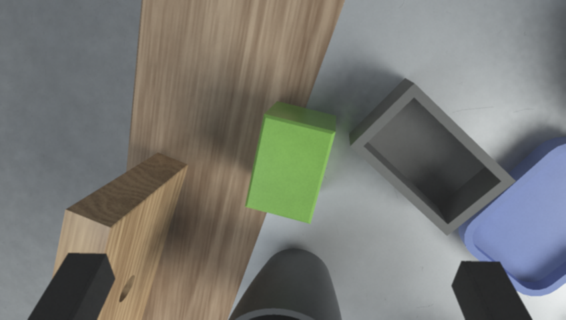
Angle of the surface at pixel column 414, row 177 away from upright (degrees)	90 degrees
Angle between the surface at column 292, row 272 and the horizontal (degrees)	82 degrees
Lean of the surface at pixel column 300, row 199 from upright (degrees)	90 degrees
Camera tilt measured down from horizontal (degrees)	71 degrees
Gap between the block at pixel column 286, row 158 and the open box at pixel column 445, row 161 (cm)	1cm
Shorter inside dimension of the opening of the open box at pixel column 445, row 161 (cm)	3cm
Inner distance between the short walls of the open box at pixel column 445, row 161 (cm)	6cm
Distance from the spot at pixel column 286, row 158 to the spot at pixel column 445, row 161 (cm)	10cm
